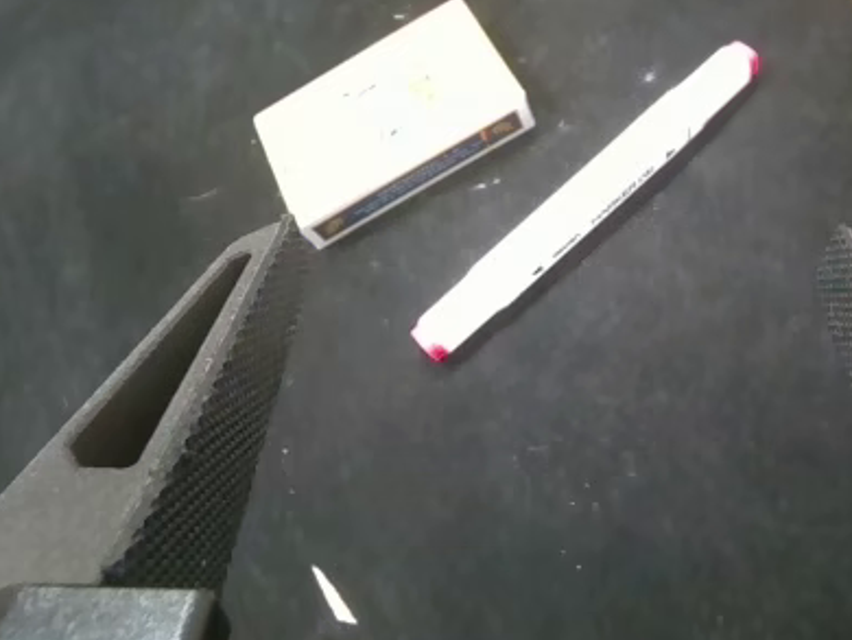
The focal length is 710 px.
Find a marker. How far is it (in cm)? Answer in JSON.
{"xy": [580, 199], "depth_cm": 23.5}
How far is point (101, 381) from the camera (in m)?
0.27
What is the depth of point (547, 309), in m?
0.24
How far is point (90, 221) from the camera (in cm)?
30.7
